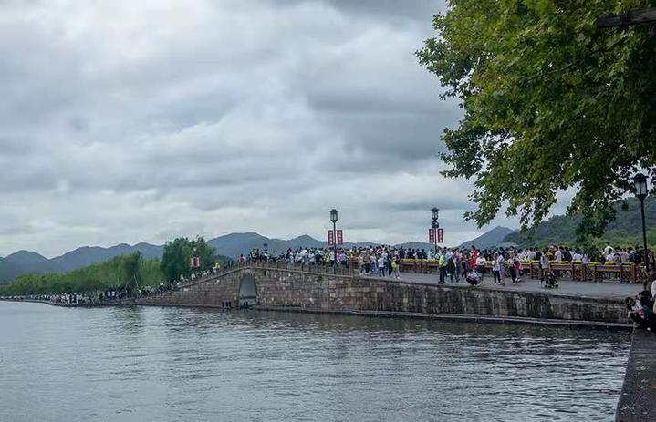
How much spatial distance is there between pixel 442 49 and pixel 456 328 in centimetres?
1097

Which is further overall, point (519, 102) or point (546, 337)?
point (546, 337)

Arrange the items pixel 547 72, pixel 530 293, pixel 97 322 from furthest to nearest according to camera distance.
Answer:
pixel 97 322 → pixel 530 293 → pixel 547 72

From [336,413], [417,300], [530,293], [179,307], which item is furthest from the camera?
[179,307]

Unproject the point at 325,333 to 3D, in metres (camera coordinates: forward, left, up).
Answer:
(33.91, 0.12, -5.18)

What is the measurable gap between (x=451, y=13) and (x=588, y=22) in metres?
16.8

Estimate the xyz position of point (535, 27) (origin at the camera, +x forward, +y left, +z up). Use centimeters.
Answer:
(1142, -296, 262)

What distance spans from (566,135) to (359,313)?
31286 mm

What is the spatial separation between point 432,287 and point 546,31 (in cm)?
2666

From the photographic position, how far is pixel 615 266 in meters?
31.0

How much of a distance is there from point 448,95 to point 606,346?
13553mm

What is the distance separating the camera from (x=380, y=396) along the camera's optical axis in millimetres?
16516

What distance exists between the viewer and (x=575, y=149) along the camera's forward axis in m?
14.5

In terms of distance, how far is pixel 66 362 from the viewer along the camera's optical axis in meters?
28.3

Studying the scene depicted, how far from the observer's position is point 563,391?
1552cm

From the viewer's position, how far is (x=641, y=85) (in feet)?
38.4

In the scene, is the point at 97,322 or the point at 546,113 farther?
the point at 97,322

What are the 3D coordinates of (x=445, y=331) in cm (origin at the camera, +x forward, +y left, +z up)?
(3002, -441, -452)

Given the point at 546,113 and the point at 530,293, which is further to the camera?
the point at 530,293

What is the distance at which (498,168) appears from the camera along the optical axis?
16.8 metres

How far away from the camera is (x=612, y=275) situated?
3212 cm

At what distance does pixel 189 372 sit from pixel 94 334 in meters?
22.5

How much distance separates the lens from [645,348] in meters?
14.6
